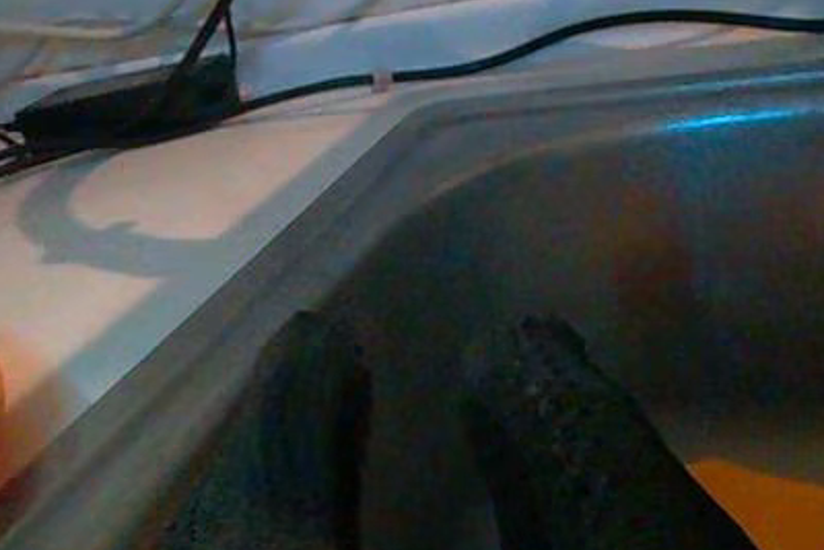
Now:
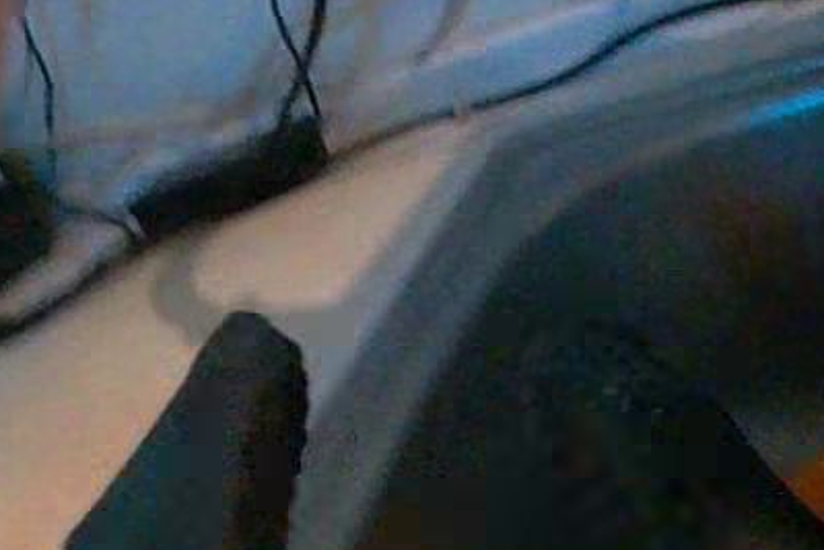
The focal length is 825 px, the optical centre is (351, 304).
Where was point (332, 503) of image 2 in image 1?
[161, 441]
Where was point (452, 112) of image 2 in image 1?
[372, 79]
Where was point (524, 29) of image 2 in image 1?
[458, 7]
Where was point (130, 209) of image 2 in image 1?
[19, 123]
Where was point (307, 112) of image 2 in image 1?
[224, 49]
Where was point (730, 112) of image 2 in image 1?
[644, 120]
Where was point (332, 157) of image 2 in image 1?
[243, 103]
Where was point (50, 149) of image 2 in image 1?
out of view
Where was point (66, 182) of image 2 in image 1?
out of view
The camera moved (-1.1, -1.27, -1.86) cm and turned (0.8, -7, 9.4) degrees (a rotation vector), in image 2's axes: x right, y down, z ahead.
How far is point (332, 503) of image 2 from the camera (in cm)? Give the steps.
Same point in image 1: (161, 441)
Lens distortion: small
Corrected for the turn = (161, 441) rotated by (-0.8, 7, -9.4) degrees = (289, 471)
Shift in x = 289 − 332 = -43 px
Pixels from centre = 289 − 351 = -62 px
Depth = (focal length × move right − pixels from centre × move ahead) / shift = (825 × (-1.1) − (-62) × (-1.86)) / (-43) = (-907.5 − 115.32) / (-43) = -1022.82 / (-43) = 23.8 cm
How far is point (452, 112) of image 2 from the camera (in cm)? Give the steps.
Same point in image 1: (372, 79)
Lens distortion: small
Corrected for the turn = (372, 79) rotated by (-0.8, 7, -9.4) degrees = (436, 81)
Shift in y = 81 − 112 = -31 px
Pixels from centre = 81 − 304 = -223 px
Depth = (focal length × move down − pixels from centre × move ahead) / shift = (825 × (-1.27) − (-223) × (-1.86)) / (-31) = (-1047.75 − 414.78) / (-31) = -1462.53 / (-31) = 47.2 cm
